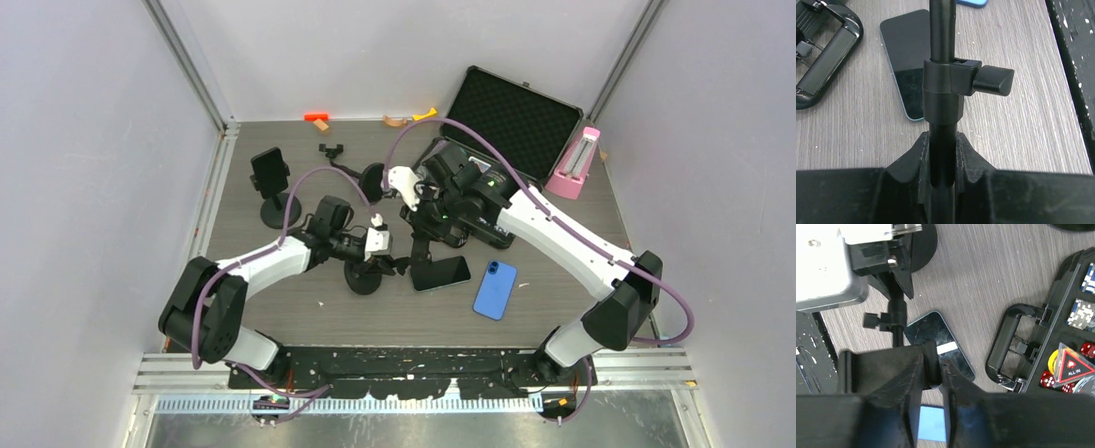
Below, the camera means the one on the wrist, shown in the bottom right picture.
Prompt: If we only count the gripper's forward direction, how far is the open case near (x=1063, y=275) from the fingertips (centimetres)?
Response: 18.4 centimetres in the pointing direction.

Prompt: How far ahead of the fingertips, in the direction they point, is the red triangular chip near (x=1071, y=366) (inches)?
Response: Looks like 3.1 inches.

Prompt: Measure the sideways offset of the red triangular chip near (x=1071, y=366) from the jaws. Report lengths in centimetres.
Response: Probably 21.1 centimetres right.

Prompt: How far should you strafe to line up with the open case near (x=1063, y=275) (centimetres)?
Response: Should be 19.7 centimetres right.

